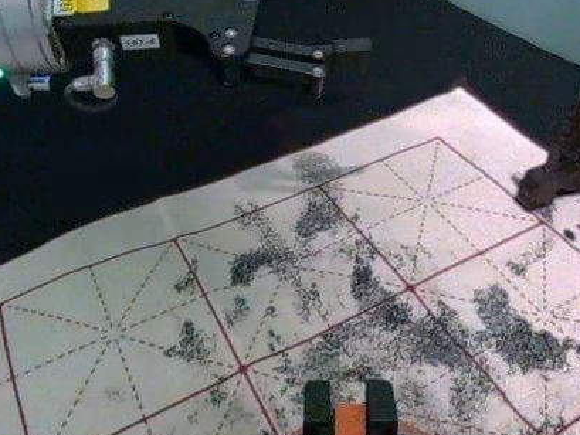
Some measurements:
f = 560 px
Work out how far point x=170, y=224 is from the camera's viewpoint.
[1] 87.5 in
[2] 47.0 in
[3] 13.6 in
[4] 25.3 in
[3] 13.6 in

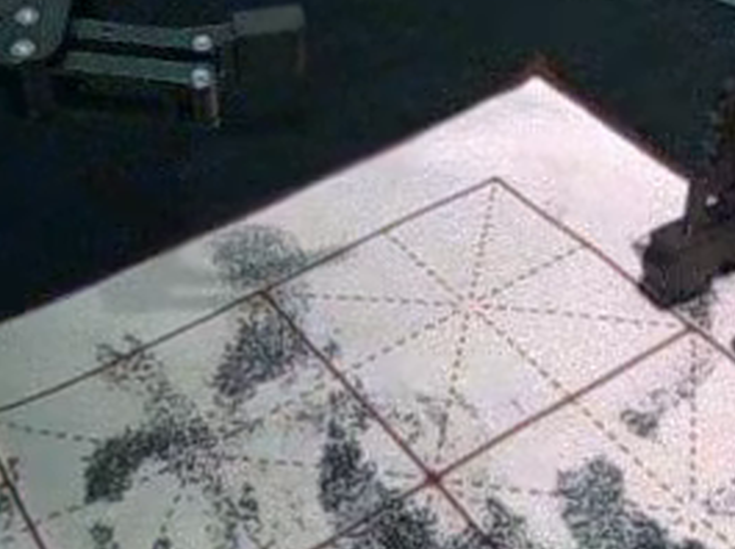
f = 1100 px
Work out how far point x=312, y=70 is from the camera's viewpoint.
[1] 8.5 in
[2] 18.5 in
[2] 18.5 in

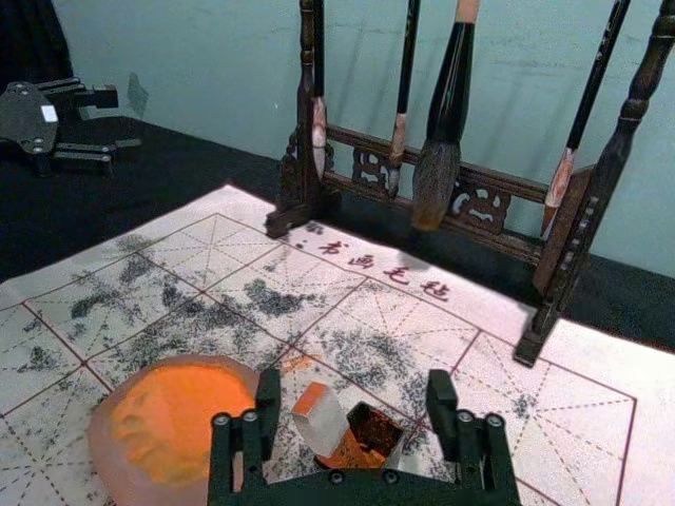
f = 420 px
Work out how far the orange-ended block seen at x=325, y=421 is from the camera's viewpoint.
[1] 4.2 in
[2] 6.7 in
[2] 6.7 in

